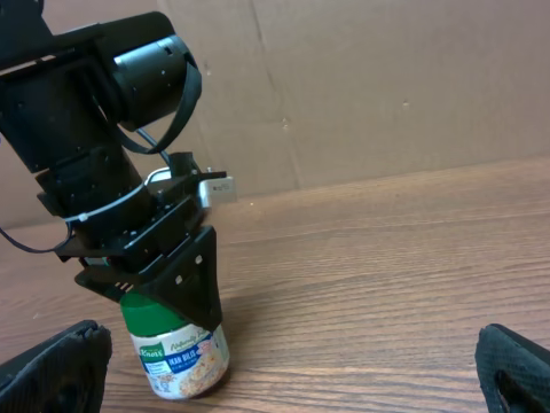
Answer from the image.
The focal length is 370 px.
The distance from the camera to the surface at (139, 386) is 34.5 cm.
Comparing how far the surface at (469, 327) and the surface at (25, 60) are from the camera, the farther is the surface at (469, 327).
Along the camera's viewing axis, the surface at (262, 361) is 33.0 cm out.
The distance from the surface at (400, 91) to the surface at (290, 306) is 36.1 cm.
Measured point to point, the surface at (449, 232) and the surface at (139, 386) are 36.3 cm apart.
